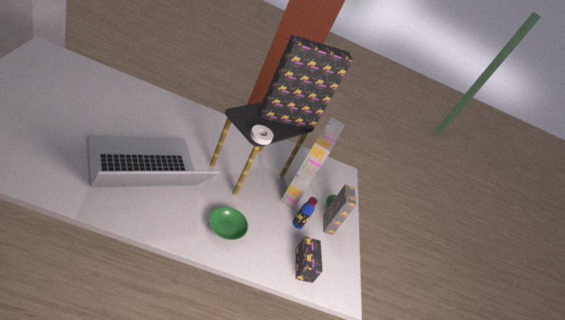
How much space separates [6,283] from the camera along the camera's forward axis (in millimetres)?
1677

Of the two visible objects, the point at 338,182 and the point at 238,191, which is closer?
the point at 238,191

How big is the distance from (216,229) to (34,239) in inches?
45.93

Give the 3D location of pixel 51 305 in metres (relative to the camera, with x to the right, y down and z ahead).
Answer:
(-0.998, 0.627, 1.684)

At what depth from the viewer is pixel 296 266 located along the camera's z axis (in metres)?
1.244

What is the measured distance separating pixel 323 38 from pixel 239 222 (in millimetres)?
1828

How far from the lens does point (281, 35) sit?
273.4cm

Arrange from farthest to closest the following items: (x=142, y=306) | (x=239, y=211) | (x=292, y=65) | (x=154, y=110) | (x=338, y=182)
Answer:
(x=142, y=306) > (x=338, y=182) > (x=154, y=110) > (x=239, y=211) > (x=292, y=65)

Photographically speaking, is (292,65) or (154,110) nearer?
(292,65)

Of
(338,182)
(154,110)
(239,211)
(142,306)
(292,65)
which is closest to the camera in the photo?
(292,65)

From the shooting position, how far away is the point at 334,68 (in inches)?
47.75

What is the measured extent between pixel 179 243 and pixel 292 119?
0.545m

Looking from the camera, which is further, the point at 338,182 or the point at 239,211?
the point at 338,182

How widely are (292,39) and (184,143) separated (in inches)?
22.31

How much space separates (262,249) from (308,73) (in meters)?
0.574

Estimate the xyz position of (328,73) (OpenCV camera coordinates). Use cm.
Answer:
(14.3, -27.1, 122.3)

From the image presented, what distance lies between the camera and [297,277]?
3.962ft

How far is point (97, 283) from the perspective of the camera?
1.822 m

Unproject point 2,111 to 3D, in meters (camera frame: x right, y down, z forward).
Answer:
(-0.892, -0.154, 1.240)

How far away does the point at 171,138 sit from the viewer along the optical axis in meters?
1.431

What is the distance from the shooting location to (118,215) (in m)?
1.136

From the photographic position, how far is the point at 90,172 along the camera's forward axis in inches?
46.89

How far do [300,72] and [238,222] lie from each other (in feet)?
1.706
